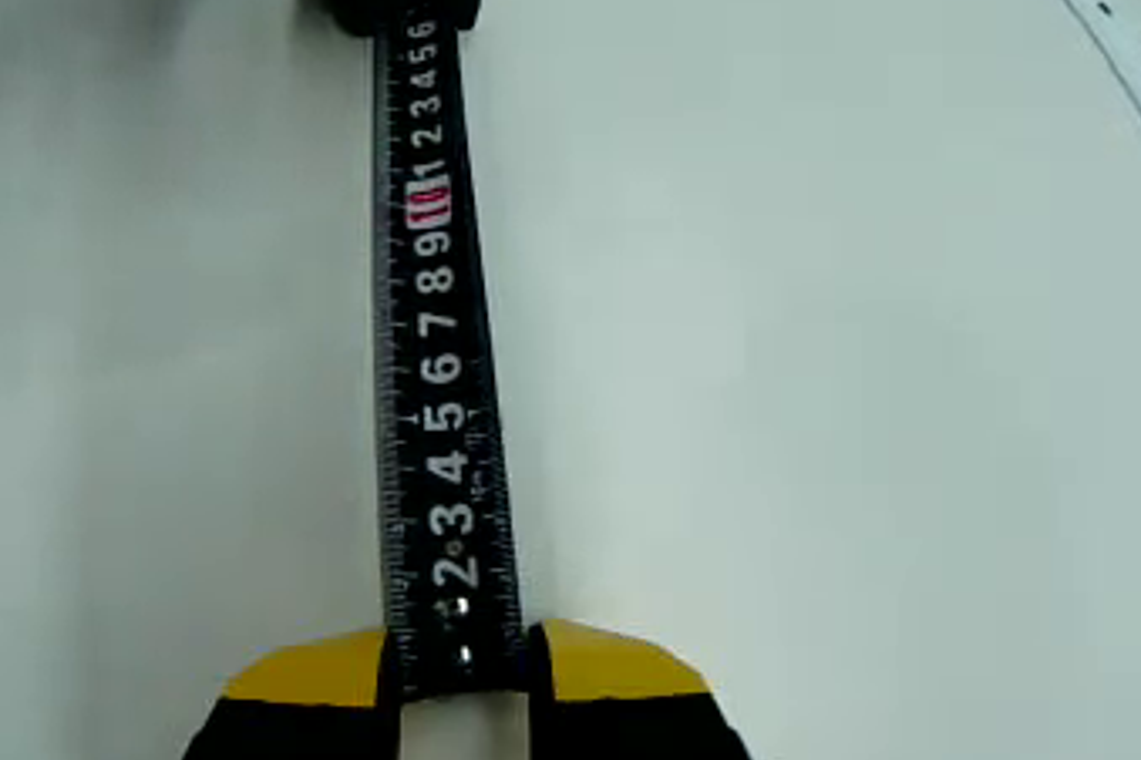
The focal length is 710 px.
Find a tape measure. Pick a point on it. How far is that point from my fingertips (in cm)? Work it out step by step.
Where the fingertips would meet: at (491, 618), depth ≈ 12.5 cm
Tape measure: at (452, 613), depth ≈ 11.1 cm
Ahead = object depth − fingertip depth = 11.1 − 12.5 = -1.4 cm
Right of the fingertips ≈ -0.7 cm
Down from the fingertips ≈ -0.8 cm
Straight-line distance = √(ahead² + right² + down²) = √((-1.4)² + (-0.7)² + (-0.8)²) = 1.8 cm
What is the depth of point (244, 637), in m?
0.128
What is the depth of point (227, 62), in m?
0.201
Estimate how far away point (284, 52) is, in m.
0.200
